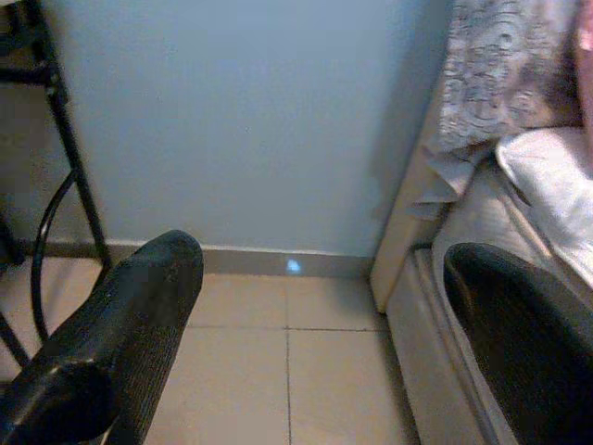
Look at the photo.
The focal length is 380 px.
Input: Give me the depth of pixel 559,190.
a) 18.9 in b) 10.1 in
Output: a)
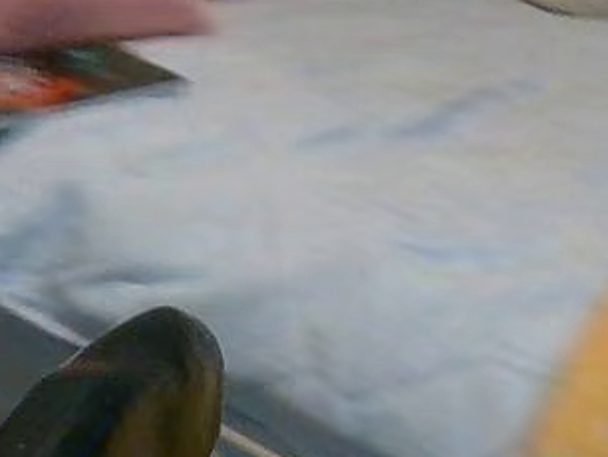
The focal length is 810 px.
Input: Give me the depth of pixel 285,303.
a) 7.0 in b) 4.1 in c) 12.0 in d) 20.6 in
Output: d)
